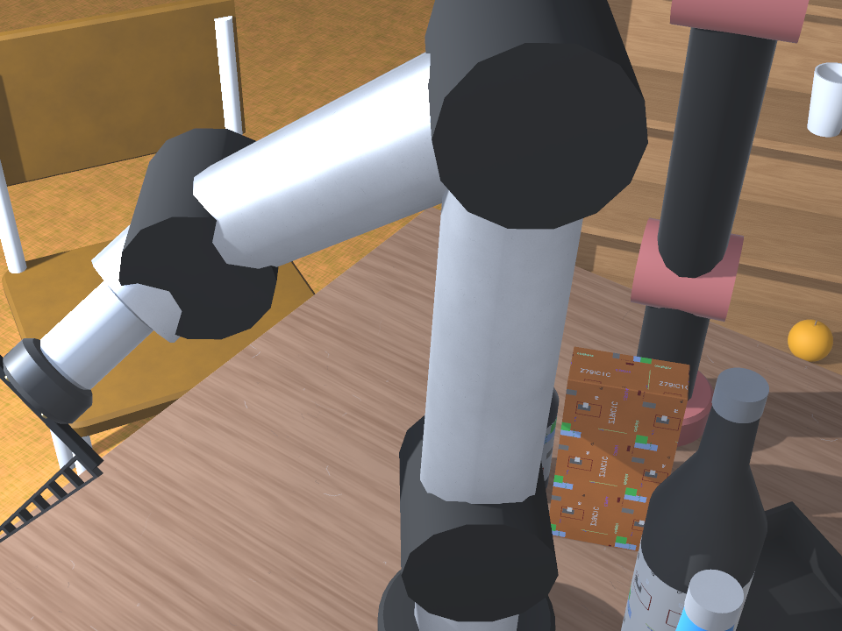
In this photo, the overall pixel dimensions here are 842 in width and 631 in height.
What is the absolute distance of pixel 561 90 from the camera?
1.700 feet

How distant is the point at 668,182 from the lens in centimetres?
87.7

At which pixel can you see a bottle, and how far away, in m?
(703, 511), 0.700 m

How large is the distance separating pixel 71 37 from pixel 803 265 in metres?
1.210

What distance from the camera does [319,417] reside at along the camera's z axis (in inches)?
41.91

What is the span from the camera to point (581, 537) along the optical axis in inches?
37.48

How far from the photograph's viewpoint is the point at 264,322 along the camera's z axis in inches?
68.37

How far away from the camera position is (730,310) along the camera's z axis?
214.2cm

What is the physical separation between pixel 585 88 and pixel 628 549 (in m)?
0.533

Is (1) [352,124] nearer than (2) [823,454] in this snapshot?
Yes

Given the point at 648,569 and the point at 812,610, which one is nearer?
the point at 648,569

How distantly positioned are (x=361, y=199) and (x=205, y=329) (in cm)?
18.9

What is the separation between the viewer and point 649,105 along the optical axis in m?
1.836

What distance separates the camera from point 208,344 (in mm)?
1692

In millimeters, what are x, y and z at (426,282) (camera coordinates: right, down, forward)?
(6, -36, 1231)

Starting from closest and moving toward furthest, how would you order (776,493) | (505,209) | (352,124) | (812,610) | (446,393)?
1. (505,209)
2. (352,124)
3. (446,393)
4. (812,610)
5. (776,493)

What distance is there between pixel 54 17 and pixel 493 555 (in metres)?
3.340

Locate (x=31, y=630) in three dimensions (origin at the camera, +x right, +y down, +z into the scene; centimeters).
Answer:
(-30.1, 24.3, 87.6)
